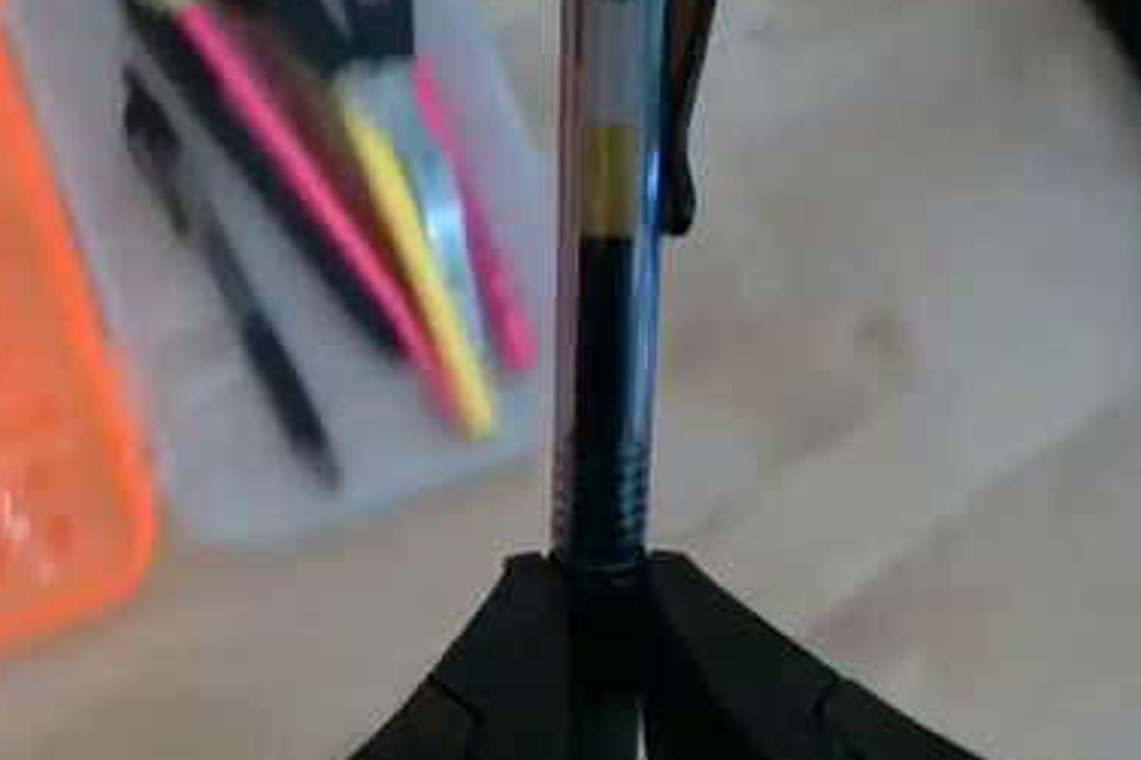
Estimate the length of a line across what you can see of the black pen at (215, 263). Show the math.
Physical size ≈ 13.4 cm
Opposite edges: (128, 93), (329, 486)
Size in pixels = √((329 − 128)² + (486 − 93)²) = 441 px
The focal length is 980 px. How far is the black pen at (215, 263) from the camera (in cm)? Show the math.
Distance from the camera = focal length × physical size / size in pixels = 980 × 13.4 / 441 = 29.8 cm
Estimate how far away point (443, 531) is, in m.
0.295
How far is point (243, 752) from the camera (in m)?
0.261
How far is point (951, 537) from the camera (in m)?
0.358
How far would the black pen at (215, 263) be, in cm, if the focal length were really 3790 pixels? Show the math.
Distance from the camera = focal length × physical size / size in pixels = 3790 × 13.4 / 441 = 115.2 cm
